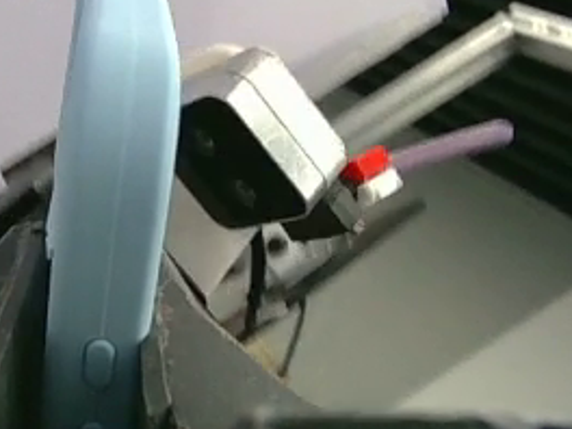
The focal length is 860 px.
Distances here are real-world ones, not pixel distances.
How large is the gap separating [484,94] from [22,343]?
3.685 metres

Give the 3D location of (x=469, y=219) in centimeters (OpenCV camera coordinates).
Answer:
(72.5, 1.5, 367.5)

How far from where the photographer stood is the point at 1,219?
219mm

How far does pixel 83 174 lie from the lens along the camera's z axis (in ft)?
0.300

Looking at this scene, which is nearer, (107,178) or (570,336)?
(107,178)

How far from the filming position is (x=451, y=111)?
3953 mm

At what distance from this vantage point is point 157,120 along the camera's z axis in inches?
3.62

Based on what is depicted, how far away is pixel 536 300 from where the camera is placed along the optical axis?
3.295m

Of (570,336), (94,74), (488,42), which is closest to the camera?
(94,74)

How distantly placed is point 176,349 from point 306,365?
326.1 cm

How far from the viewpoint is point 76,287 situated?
0.309ft

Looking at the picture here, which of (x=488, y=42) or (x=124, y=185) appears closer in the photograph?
(x=124, y=185)

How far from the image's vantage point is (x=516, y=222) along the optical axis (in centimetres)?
361.2

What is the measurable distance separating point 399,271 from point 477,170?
0.661 m

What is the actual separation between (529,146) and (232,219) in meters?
3.578

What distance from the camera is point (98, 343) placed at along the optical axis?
0.096m

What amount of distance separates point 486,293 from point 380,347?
44.2 cm

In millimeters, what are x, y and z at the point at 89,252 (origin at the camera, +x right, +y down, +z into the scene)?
(-22, 4, 93)

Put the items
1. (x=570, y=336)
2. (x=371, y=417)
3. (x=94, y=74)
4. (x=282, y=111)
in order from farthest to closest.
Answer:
(x=570, y=336) → (x=282, y=111) → (x=94, y=74) → (x=371, y=417)

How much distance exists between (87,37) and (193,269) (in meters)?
0.158

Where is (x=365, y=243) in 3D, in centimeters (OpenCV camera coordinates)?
(6.8, 2.5, 80.5)

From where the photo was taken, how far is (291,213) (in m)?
0.225

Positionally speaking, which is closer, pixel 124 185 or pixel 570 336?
pixel 124 185
